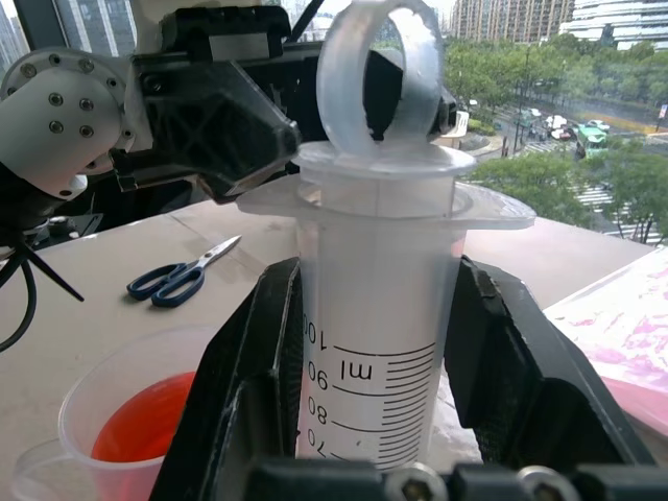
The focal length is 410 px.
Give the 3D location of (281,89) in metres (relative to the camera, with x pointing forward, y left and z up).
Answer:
(0.145, 0.017, 0.057)

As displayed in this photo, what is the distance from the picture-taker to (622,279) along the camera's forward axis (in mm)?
349

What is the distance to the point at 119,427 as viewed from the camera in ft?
0.705

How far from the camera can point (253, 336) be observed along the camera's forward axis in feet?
0.219

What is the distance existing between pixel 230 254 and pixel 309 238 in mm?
452

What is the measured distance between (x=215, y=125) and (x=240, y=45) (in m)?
0.049

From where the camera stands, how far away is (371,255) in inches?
2.98

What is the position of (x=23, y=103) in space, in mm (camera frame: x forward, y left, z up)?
(187, 140, 67)

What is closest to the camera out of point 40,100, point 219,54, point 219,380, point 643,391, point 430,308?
point 219,380

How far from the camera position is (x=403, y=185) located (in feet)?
0.235

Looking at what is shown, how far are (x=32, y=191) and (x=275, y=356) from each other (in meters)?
0.203

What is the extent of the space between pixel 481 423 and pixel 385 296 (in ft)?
0.093

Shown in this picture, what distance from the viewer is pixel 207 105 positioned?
0.104 metres

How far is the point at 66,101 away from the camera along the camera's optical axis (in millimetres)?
191

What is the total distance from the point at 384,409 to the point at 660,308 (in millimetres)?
316

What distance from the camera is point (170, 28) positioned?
136 millimetres

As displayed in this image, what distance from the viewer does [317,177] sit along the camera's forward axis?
78mm

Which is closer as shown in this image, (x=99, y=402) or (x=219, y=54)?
(x=219, y=54)

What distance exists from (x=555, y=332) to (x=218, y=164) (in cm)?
8.7

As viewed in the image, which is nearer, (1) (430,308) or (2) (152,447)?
(1) (430,308)

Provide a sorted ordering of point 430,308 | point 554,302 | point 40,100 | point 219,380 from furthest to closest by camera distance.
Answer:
point 554,302 > point 40,100 > point 430,308 > point 219,380

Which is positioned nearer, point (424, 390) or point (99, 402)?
point (424, 390)

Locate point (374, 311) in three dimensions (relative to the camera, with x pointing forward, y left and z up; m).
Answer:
(0.079, -0.009, -0.012)
